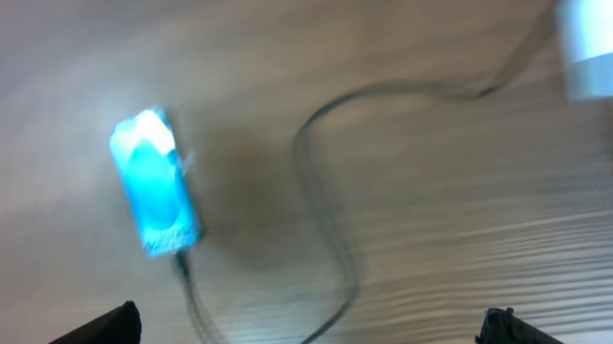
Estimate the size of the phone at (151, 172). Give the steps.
True size ≈ 15.2 cm
Opposite edges: (133, 116), (178, 251)
Size in pixels = √((178 - 133)² + (251 - 116)²) = 142 px
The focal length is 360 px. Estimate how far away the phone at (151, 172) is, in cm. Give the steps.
Depth = focal length × true size / size in pixels = 360 × 15.2 / 142 = 38.5 cm
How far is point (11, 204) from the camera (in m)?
0.439
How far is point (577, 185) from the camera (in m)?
0.298
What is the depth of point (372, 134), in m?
0.333
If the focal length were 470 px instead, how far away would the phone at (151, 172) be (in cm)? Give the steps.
Depth = focal length × true size / size in pixels = 470 × 15.2 / 142 = 50.3 cm
